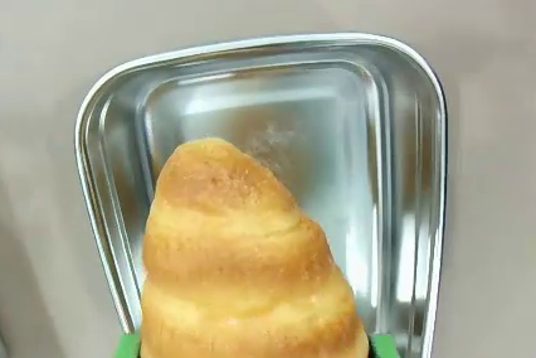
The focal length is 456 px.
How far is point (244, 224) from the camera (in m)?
0.10
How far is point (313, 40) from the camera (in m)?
0.13
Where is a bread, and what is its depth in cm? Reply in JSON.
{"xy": [249, 327], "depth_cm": 10.0}
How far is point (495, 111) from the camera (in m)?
0.19
